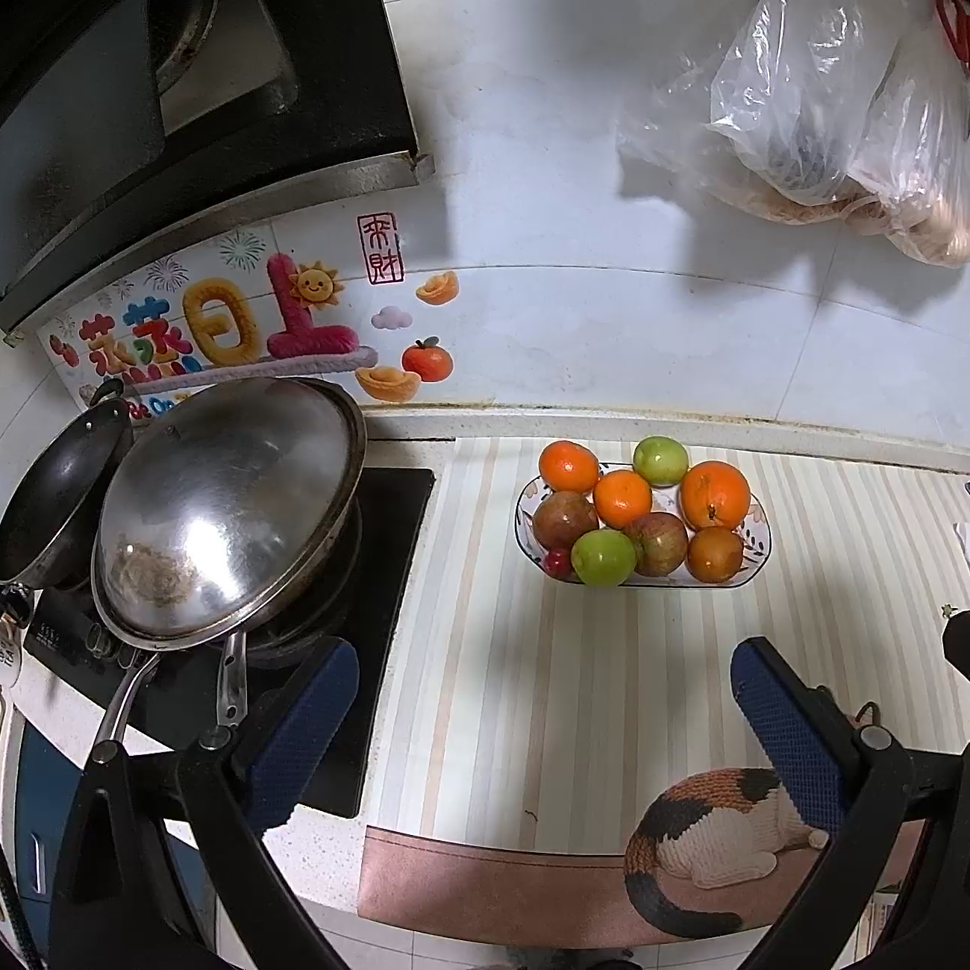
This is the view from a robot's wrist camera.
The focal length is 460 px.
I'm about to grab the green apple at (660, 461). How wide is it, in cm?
The green apple at (660, 461) measures 6.1cm across.
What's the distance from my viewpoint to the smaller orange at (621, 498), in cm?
In camera coordinates, the smaller orange at (621, 498) has a depth of 45.8cm.
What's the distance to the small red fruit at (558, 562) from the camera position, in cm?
The z-distance from the camera to the small red fruit at (558, 562) is 41.8cm.
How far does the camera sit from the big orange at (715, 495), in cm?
In this image, the depth of the big orange at (715, 495) is roughly 42.9cm.
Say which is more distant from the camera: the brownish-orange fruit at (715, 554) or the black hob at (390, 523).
In this photo, of the brownish-orange fruit at (715, 554) and the black hob at (390, 523), the more distant one is the black hob.
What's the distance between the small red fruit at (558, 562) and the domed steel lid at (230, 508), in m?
The direct distance between the small red fruit at (558, 562) and the domed steel lid at (230, 508) works out to 0.291m.
